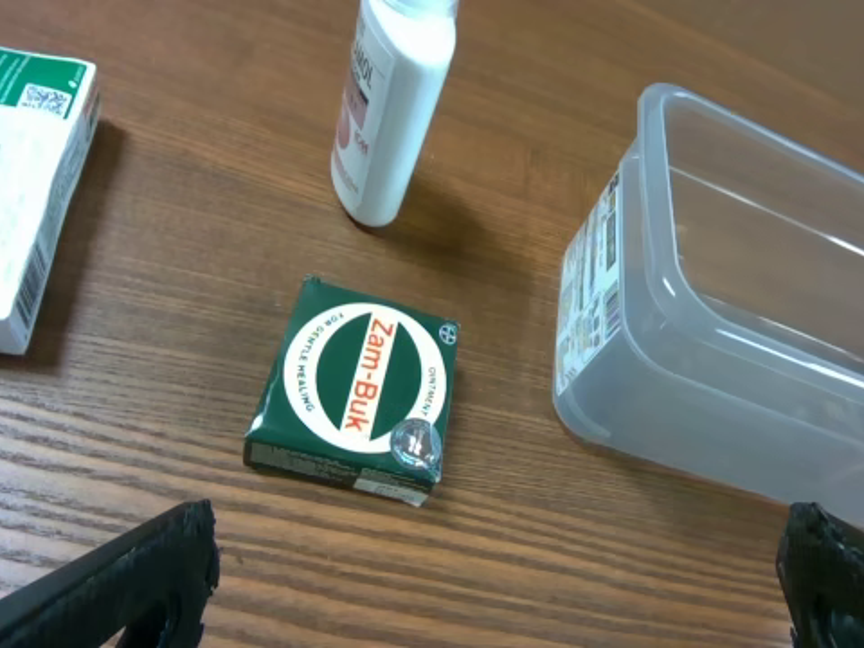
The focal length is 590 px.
As seen in the photo, from the small white bottle the gripper is off to the right.
In the image, the small white bottle is, relative to the printed label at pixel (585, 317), on the left.
Left/right direction to push the green Zam-Buk box at pixel (350, 423) to the printed label: right.
The way the small white bottle must go, vertically in the frame, to land at the printed label is down.
